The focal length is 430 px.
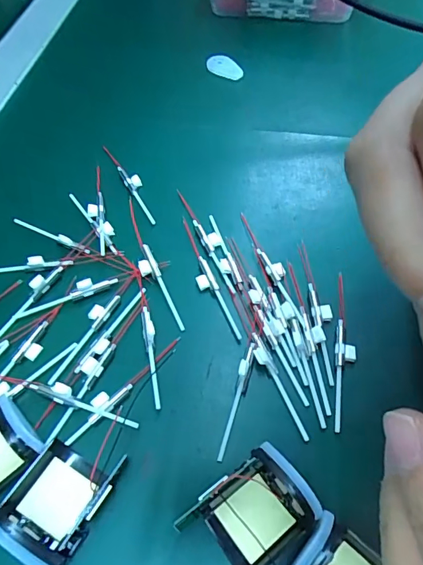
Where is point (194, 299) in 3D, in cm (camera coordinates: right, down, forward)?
(-1.0, 1.0, 24.9)

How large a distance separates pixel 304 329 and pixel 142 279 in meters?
0.097

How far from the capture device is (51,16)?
0.603 metres

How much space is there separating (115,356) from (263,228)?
12.2 cm

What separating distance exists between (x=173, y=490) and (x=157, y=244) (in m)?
0.142

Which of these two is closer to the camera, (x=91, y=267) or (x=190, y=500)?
(x=190, y=500)

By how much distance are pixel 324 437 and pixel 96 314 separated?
0.136 m

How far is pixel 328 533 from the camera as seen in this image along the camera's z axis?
0.168 m

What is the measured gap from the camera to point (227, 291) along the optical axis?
250 mm

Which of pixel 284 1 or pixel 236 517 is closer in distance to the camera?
pixel 236 517

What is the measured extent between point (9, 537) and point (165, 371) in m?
0.095

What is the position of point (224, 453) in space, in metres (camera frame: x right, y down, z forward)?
(0.006, 0.080, 0.201)

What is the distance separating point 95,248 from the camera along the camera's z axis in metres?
0.271

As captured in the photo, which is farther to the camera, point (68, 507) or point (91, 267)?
point (91, 267)

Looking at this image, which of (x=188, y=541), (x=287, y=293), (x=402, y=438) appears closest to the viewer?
(x=402, y=438)

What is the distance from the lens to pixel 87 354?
0.226 meters

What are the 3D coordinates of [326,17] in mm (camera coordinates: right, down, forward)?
(112, -258, 419)

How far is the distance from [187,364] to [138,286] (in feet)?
0.186

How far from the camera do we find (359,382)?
218mm

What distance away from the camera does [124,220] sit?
277mm

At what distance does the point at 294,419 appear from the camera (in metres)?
0.210

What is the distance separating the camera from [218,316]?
0.243 meters

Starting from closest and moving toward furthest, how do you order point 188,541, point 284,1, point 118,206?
point 188,541
point 118,206
point 284,1
